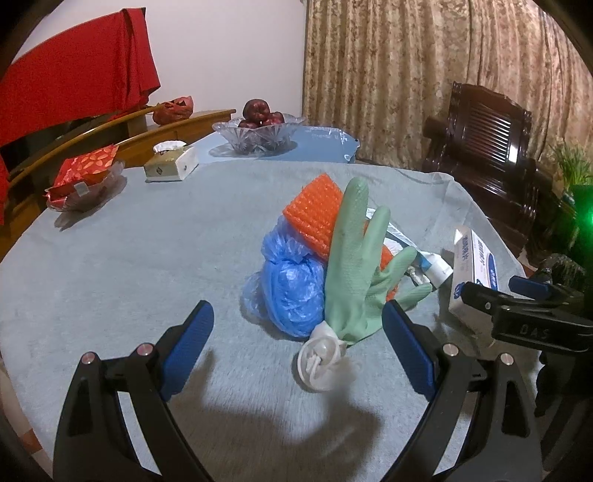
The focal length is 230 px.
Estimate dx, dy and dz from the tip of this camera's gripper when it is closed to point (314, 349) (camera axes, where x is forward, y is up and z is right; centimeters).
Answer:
(0.8, -3.5, 1.0)

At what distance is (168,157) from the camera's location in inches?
16.51

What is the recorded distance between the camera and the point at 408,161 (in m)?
1.836

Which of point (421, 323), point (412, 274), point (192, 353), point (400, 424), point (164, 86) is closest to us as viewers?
point (192, 353)

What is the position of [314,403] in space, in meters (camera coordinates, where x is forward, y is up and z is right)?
(0.130, -0.112, 0.011)

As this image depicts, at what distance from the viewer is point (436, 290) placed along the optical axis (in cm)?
20.5

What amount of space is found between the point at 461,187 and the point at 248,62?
195.1 centimetres

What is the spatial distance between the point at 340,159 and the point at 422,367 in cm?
54.7

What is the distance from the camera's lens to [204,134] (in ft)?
3.743

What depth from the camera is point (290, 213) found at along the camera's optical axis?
6.48 inches

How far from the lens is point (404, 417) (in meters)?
0.114

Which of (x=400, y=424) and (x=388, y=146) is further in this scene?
(x=388, y=146)

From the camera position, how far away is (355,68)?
1.638m

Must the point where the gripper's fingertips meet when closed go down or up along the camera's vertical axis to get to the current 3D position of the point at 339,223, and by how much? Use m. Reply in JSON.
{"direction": "up", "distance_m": 0.049}

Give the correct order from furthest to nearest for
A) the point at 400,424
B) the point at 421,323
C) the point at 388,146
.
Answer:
the point at 388,146, the point at 421,323, the point at 400,424

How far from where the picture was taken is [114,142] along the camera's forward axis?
0.808 m

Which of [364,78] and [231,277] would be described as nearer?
[231,277]

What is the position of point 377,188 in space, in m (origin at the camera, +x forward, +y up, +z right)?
(0.372, 0.096, 0.137)

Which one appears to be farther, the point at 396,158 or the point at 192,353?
the point at 396,158

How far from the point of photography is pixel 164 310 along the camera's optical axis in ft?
0.620

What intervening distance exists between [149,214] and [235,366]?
314 mm

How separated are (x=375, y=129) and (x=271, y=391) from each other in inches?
87.80

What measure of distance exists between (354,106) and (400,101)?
0.466 meters

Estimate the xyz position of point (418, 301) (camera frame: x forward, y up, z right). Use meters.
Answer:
(0.196, -0.057, 0.117)

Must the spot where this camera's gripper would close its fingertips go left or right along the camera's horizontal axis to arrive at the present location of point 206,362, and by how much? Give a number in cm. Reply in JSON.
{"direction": "left", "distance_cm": 7.3}

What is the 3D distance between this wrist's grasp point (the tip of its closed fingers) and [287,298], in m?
0.029

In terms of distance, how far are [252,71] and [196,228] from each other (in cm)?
194.3
